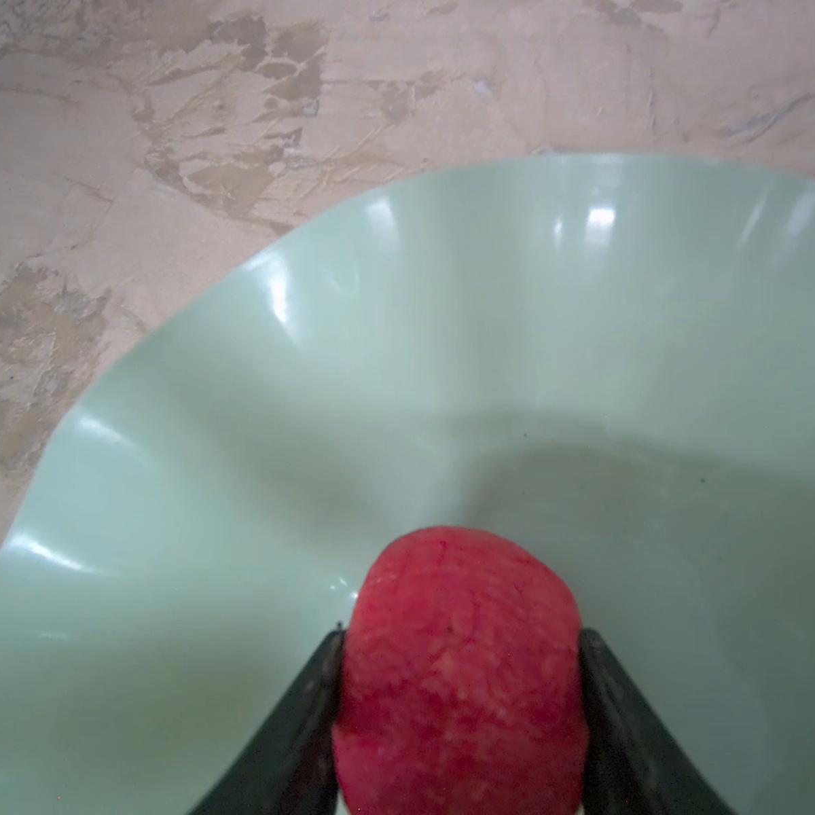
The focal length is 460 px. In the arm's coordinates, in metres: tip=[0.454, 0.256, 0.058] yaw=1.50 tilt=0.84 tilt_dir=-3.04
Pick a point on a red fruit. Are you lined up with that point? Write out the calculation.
Red fruit: at (458, 728)
Spot straight below the gripper: (457, 663)
Offset right in the image ≈ 0.004 m
Offset up in the image ≈ -0.006 m
Image right, in the arm's axes = (cos(yaw), sin(yaw)) = (cos(1.50), sin(1.50)) = (0.071, 0.997)
Image up, in the arm's axes = (-sin(yaw), cos(yaw)) = (-0.997, 0.071)
Move = offset right × image right + offset up × image up = 0.004 × (0.071, 0.997) + (-0.006) × (-0.997, 0.071) = (0.006, 0.004) m
New position = tip + move = (0.454, 0.256) + (0.006, 0.004) = (0.460, 0.260) m
Length of the move = √(0.006² + 0.004²) = 0.007 m
Lined up (within 0.02 m)? 0.007 < 0.02, so yes
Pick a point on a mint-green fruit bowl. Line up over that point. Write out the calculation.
Mint-green fruit bowl: at (676, 369)
Spot straight below the gripper: (457, 663)
Offset right in the image ≈ 0.052 m
Offset up in the image ≈ 0.057 m
Image right, in the arm's axes = (cos(yaw), sin(yaw)) = (cos(1.50), sin(1.50)) = (0.071, 0.997)
Image up, in the arm's axes = (-sin(yaw), cos(yaw)) = (-0.997, 0.071)
Move = offset right × image right + offset up × image up = 0.052 × (0.071, 0.997) + 0.057 × (-0.997, 0.071) = (-0.053, 0.056) m
New position = tip + move = (0.454, 0.256) + (-0.053, 0.056) = (0.401, 0.312) m
Length of the move = √((-0.053)² + 0.056²) = 0.077 m
Already lined up (within 0.02 m)? 0.077 ≥ 0.02, so no
